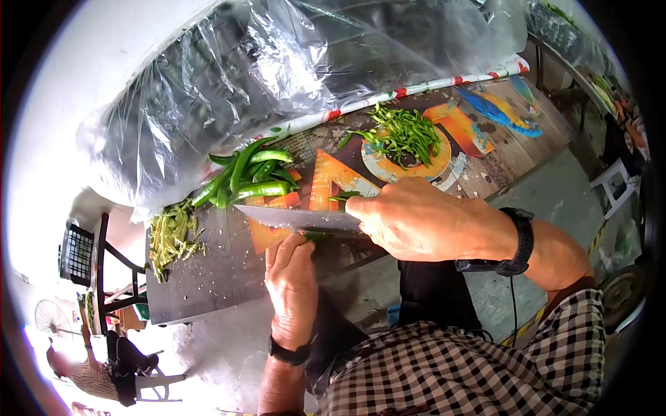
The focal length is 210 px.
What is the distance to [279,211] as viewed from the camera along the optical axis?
0.236m

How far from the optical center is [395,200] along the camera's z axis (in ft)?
0.552

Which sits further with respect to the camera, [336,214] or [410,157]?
[410,157]

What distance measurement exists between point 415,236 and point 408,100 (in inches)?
12.94

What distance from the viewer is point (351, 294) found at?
1.005 metres

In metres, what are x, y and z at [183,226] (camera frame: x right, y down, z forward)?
(-0.324, 0.026, 0.383)

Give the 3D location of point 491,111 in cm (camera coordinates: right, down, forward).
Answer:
(33.1, -21.5, 31.0)

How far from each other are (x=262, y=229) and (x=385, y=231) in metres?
0.228

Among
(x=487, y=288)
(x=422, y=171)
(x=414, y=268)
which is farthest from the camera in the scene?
(x=487, y=288)

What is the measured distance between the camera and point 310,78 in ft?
0.907

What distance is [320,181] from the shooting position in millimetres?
341

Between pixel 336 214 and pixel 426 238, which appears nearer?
pixel 426 238

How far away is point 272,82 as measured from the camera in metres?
0.307

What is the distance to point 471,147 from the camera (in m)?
0.296

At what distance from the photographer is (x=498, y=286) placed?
749mm

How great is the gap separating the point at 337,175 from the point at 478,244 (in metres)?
0.244

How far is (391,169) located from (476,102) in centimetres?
26.6

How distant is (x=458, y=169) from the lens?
0.289m

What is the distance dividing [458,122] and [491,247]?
0.294m

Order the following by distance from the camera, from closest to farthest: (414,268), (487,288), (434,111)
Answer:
(434,111)
(414,268)
(487,288)

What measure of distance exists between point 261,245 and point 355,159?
20.8 centimetres

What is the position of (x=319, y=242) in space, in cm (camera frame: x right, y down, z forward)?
(-1.9, 4.1, 31.3)

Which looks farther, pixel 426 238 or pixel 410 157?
pixel 410 157
